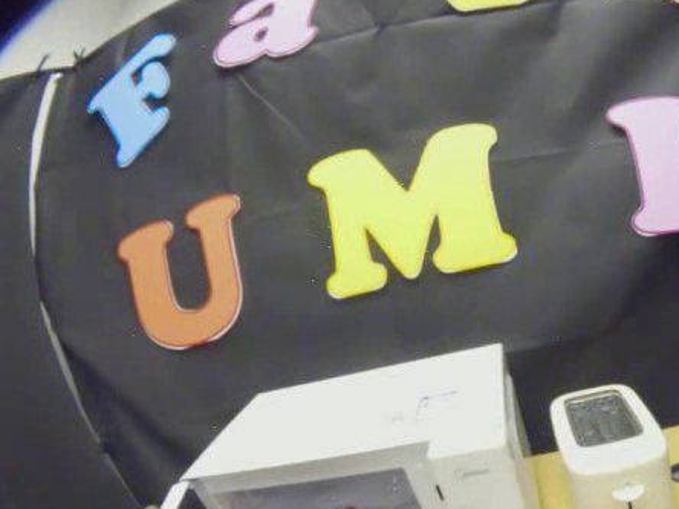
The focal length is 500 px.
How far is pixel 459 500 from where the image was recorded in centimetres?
40.0

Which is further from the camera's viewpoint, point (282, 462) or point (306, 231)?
point (306, 231)

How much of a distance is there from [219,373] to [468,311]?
53.7 cm

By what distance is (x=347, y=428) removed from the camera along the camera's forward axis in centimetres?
53.7

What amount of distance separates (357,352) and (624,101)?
0.729 meters

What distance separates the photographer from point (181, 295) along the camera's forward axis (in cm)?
101.5

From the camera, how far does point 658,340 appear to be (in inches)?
28.58

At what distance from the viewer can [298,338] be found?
0.919 m

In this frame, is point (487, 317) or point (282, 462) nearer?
point (282, 462)

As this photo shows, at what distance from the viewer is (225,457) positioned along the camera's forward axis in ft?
1.876

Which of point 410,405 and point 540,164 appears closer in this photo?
point 410,405

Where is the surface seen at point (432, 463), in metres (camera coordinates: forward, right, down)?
(0.403, 0.076, 0.216)

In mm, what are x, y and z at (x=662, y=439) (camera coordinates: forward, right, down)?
(410, 353, 231)

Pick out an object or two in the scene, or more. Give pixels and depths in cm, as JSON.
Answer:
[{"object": "toaster", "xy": [614, 488], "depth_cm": 40.1}, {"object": "white microwave", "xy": [373, 457], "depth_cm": 45.3}]

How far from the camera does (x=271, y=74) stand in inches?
37.60

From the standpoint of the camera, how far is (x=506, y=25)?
0.832 meters

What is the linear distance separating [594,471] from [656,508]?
0.105m

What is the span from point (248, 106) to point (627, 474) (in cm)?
97.5
